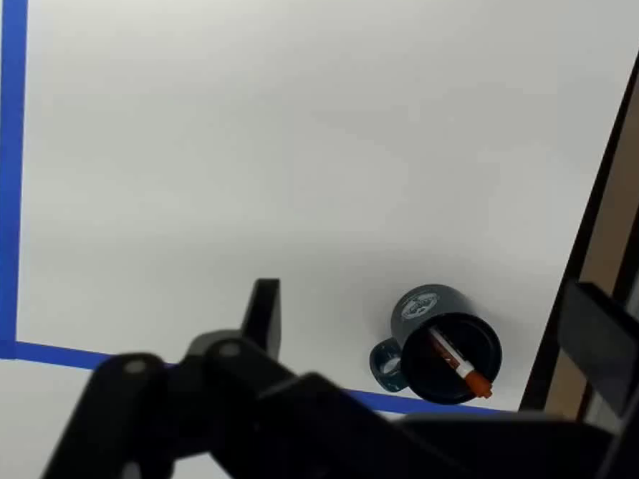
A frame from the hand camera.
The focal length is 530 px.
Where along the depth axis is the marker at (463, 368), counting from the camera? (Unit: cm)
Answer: 53.5 cm
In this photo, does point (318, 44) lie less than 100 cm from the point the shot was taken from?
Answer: yes
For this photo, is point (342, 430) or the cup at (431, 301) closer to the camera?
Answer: point (342, 430)
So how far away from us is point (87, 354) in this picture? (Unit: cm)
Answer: 61.2 cm
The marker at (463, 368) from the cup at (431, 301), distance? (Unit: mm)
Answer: 75 mm
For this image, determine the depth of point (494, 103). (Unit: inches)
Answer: 21.4 in
